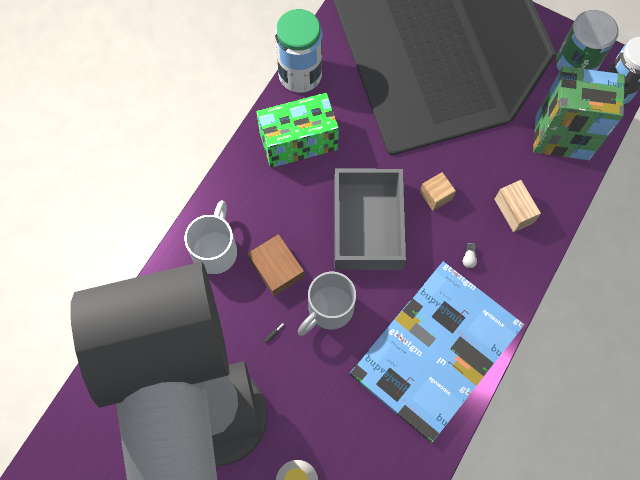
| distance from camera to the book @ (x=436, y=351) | 1.23 m |
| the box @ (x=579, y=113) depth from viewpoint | 1.22 m |
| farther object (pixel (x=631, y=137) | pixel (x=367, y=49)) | pixel (x=631, y=137) |
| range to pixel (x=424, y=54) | 1.41 m |
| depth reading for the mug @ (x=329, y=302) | 1.27 m |
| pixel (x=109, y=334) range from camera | 0.69 m |
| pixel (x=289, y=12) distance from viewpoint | 1.28 m |
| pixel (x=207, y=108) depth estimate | 2.44 m |
